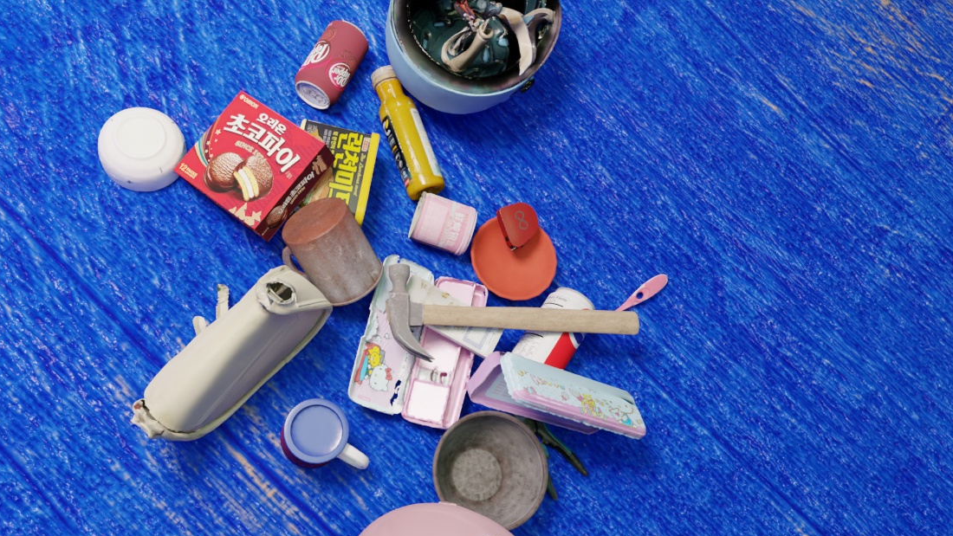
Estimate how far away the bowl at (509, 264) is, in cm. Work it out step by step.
Edge pixels: (470, 257), (557, 257)
Physical span ≈ 11.8 cm
Apparent span = 557 - 470 = 87 px
Focal length ≈ 790 px
Distance = focal length · physical span / apparent span = 790 · 11.8 / 87 = 107.1 cm
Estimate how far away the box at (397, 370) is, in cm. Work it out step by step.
Edge pixels: (463, 280), (414, 423)
Physical span ≈ 19.3 cm
Apparent span = √((463 - 414)² + (423 - 280)²) = 151 px
Distance = focal length · physical span / apparent span = 790 · 19.3 / 151 = 101.0 cm
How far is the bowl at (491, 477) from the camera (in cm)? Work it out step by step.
Edge pixels: (502, 412), (503, 526)
Physical span ≈ 14.2 cm
Apparent span = √((503 - 502)² + (526 - 412)²) = 114 px
Distance = focal length · physical span / apparent span = 790 · 14.2 / 114 = 98.4 cm
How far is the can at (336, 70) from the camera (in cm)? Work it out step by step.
Edge pixels: (355, 25), (306, 103)
Physical span ≈ 12.5 cm
Apparent span = √((355 - 306)² + (103 - 25)²) = 92 px
Distance = focal length · physical span / apparent span = 790 · 12.5 / 92 = 107.3 cm
